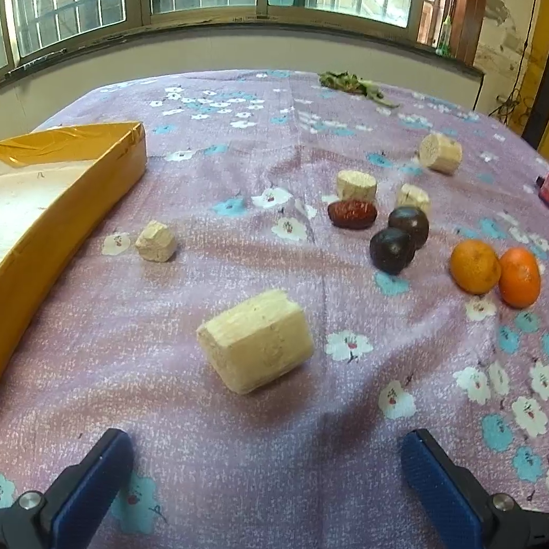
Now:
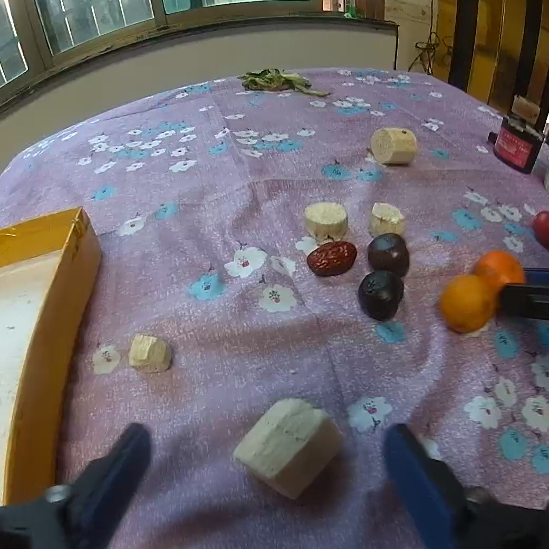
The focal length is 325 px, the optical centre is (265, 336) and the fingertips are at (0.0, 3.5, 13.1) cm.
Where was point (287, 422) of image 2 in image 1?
[259, 301]
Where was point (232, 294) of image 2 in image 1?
[250, 214]
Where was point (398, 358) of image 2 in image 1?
[392, 310]
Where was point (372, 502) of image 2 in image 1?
[326, 426]
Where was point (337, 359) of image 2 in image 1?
[331, 292]
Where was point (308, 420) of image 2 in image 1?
[279, 305]
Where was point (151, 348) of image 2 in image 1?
[159, 231]
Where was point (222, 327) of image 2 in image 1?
[231, 235]
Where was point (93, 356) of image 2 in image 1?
[106, 238]
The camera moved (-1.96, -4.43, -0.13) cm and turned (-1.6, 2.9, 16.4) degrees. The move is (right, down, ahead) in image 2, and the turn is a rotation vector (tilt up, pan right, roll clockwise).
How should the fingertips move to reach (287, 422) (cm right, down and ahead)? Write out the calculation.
In image 1: (259, 301)
Lens distortion: small
With the camera's turn undone = (259, 301) rotated by (1.6, -2.9, -16.4) degrees = (232, 297)
Shift in y = 297 - 422 = -125 px
Pixels from centre = 297 - 336 = -39 px
Depth = (focal length * move down - pixels from centre * move ahead) / shift = (325 * (-4.43) - (-39) * (-0.13)) / (-125) = (-1439.75 - 5.07) / (-125) = -1444.82 / (-125) = 11.6 cm
Right of the camera = (x - centre x) * depth / focal length = (287 - 265) * 11.6 / 325 = 0.8 cm
Down from the camera = (y - centre y) * depth / focal length = (422 - 336) * 11.6 / 325 = 3.1 cm
From the fingertips = (right, down, depth) - fingertips = (0.8, 3.1, 11.6) - (0.0, 3.5, 13.1) = (0.8, -0.4, -1.5) cm
Is that point where the fingertips would close? yes
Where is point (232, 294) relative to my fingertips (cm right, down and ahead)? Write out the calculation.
In image 1: (250, 214)
Lens distortion: small
With the camera's turn undone = (250, 214) rotated by (1.6, -2.9, -16.4) degrees = (198, 215)
Shift in y = 215 - 294 = -79 px
Pixels from centre = 215 - 336 = -121 px
Depth = (focal length * move down - pixels from centre * move ahead) / shift = (325 * (-4.43) - (-121) * (-0.13)) / (-79) = (-1439.75 - 15.73) / (-79) = -1455.48 / (-79) = 18.4 cm
Right of the camera = (x - centre x) * depth / focal length = (232 - 265) * 18.4 / 325 = -1.9 cm
Down from the camera = (y - centre y) * depth / focal length = (294 - 336) * 18.4 / 325 = -2.4 cm
From the fingertips = (right, down, depth) - fingertips = (-1.9, -2.4, 18.4) - (0.0, 3.5, 13.1) = (-1.9, -5.9, 5.3) cm
Is that point where the fingertips would close? no
